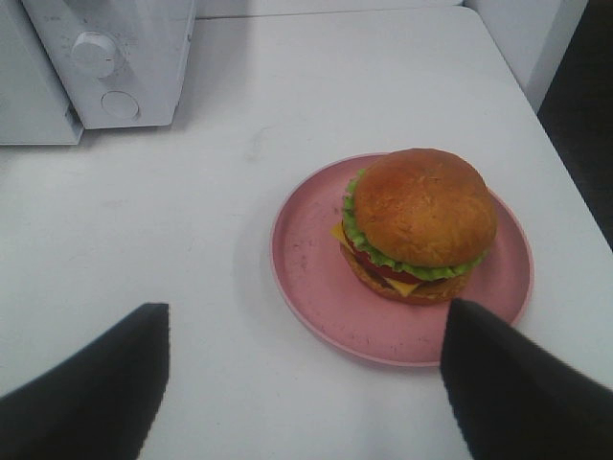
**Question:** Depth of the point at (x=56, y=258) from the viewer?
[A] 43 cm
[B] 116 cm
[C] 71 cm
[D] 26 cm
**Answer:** A

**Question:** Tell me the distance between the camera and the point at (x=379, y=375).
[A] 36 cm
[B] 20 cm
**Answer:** A

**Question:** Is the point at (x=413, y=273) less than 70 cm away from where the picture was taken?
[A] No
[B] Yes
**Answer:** B

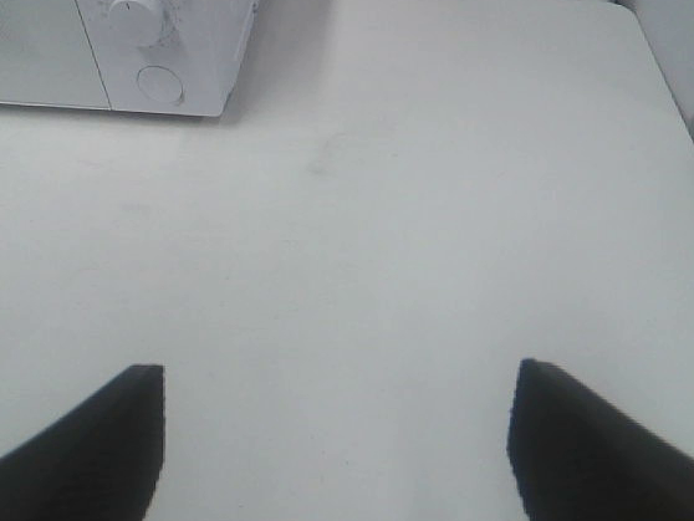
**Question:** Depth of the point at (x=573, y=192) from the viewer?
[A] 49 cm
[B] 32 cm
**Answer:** A

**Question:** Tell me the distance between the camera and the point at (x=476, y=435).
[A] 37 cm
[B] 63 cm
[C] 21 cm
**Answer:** A

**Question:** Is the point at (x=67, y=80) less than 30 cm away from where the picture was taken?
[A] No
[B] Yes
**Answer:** A

